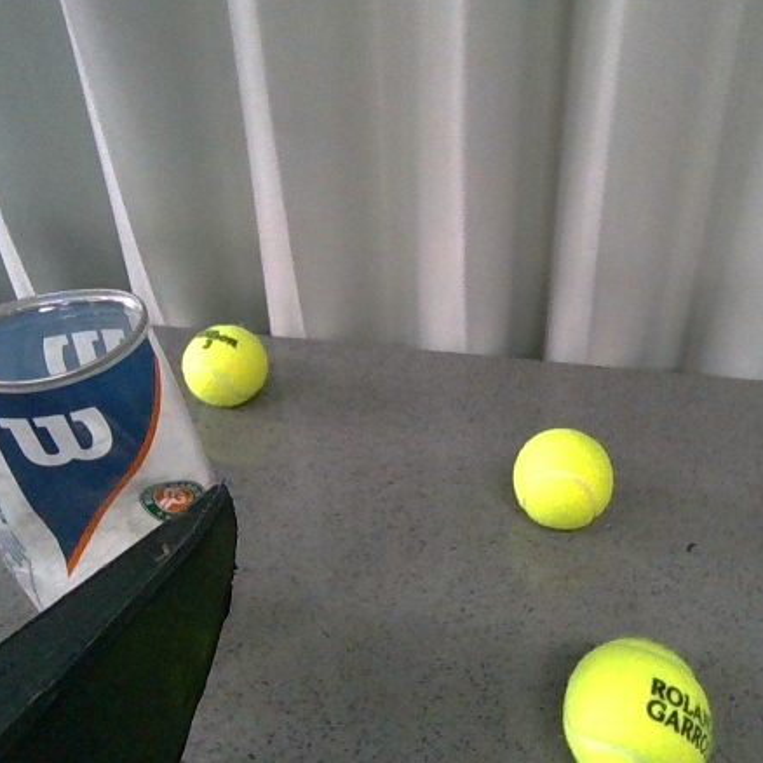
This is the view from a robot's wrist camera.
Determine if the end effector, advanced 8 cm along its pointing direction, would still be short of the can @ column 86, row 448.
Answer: yes
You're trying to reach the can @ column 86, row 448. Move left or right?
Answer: left
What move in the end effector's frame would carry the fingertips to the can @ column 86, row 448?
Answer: 15.7 cm left, 10.2 cm down, 14.4 cm forward
